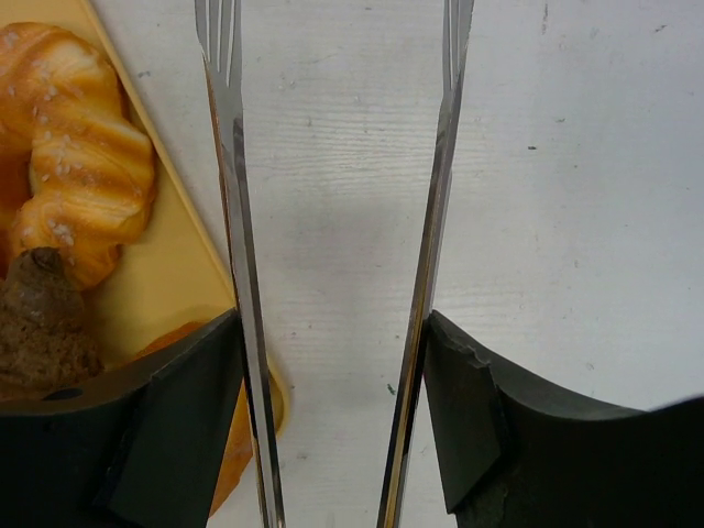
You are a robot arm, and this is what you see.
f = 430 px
Horizontal side of the croissant located at (64, 125) where the fingertips appear: right
Relative to the tray located at (138, 305), the gripper is on the right.
Looking at the image, the tray located at (138, 305) is positioned relative to the croissant located at (64, 125) in this vertical direction: down.
